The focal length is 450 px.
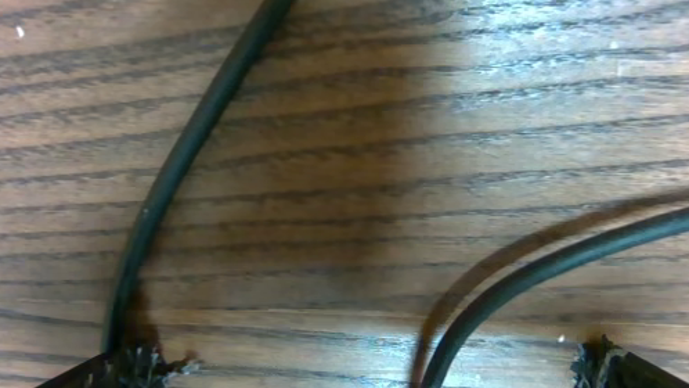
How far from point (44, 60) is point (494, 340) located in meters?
0.101

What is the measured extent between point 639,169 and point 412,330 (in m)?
0.054

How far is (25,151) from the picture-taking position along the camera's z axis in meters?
0.090

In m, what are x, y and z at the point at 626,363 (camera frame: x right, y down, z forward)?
(0.054, 0.032, 0.080)

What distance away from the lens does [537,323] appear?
9.0 centimetres

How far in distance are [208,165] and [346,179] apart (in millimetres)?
26

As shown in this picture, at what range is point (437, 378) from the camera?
9.4cm

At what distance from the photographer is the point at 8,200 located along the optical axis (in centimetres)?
9.3

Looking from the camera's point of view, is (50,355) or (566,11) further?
(50,355)

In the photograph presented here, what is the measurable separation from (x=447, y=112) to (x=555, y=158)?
2.2 centimetres

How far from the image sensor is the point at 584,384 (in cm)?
9.2

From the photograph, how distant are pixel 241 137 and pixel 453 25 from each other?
1.68 inches

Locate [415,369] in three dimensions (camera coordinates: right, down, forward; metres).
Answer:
(0.015, 0.038, 0.095)

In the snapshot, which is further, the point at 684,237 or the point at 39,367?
the point at 39,367

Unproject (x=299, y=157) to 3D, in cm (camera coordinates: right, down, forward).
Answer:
(-0.8, -0.7, 8.5)

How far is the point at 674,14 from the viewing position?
7.2cm

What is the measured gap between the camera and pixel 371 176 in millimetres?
85

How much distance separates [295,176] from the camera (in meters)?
0.086

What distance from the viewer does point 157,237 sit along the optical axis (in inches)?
3.62

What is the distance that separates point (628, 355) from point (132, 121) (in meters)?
0.104
